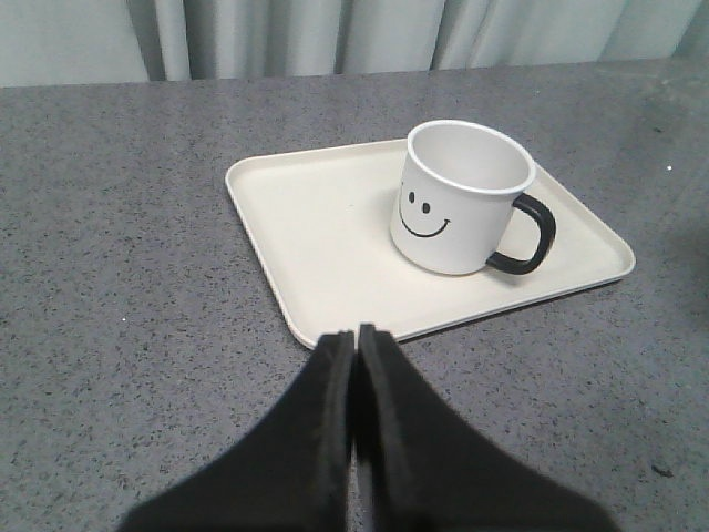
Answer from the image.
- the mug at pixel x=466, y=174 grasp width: 10.6 centimetres.
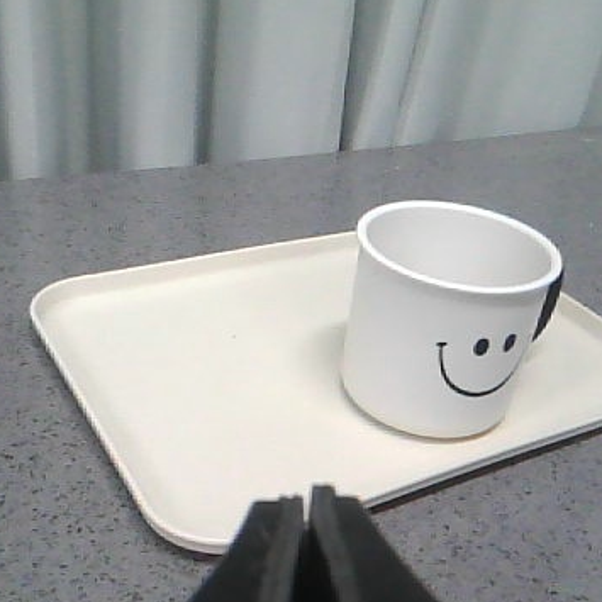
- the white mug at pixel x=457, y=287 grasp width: 8.7 centimetres.
